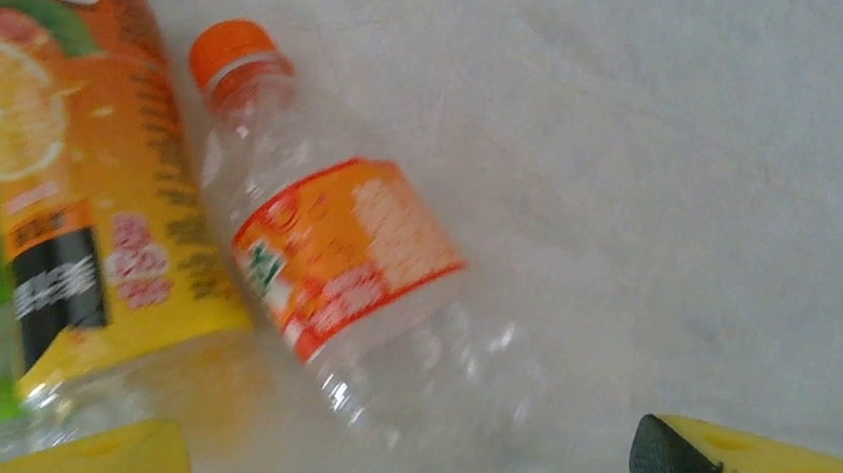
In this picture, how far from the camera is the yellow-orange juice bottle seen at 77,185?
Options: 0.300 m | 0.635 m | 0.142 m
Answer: 0.142 m
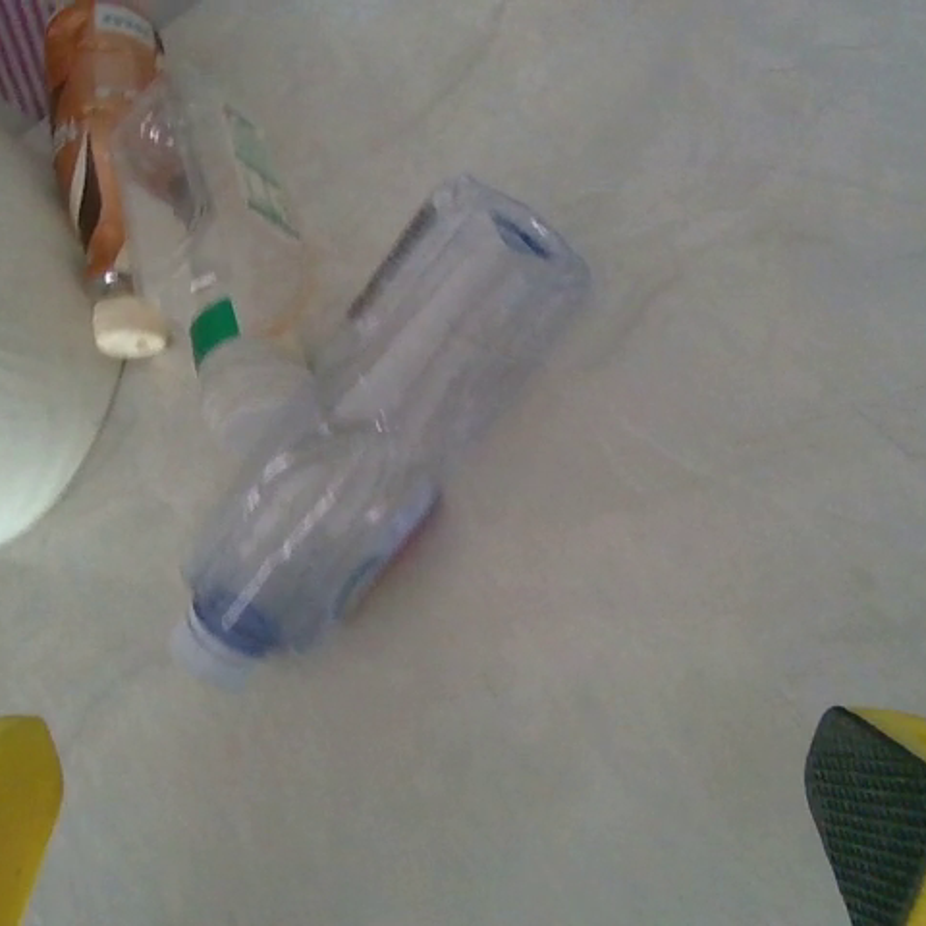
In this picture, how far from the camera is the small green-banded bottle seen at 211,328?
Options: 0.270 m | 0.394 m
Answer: 0.270 m
